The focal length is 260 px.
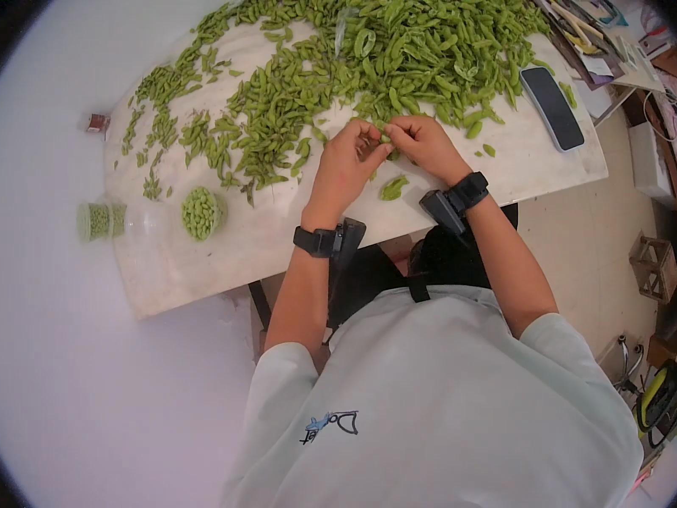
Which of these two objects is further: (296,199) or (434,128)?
(296,199)

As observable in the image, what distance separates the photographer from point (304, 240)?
0.33 metres

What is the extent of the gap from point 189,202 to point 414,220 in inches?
14.98

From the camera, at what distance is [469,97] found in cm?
31.1

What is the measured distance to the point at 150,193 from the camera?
0.50 meters

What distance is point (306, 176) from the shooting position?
0.40m

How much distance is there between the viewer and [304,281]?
0.33 metres

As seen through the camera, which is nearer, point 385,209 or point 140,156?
point 385,209

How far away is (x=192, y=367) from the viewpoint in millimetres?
686

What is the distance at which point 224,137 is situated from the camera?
0.42 m

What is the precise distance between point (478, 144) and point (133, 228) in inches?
30.58

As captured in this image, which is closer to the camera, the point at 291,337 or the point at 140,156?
the point at 291,337

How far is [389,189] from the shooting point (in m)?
0.37

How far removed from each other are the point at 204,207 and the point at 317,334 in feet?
0.92

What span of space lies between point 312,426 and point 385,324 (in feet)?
0.61

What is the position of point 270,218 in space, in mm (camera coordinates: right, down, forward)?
(-115, -60, 428)

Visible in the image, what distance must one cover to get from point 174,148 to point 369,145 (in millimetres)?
433

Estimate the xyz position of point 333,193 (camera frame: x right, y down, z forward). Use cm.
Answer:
(-0.6, -7.2, 30.9)

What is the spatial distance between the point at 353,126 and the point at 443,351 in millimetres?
298

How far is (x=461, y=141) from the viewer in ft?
1.12

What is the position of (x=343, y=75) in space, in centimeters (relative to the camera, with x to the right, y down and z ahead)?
(0.5, -28.8, 34.9)
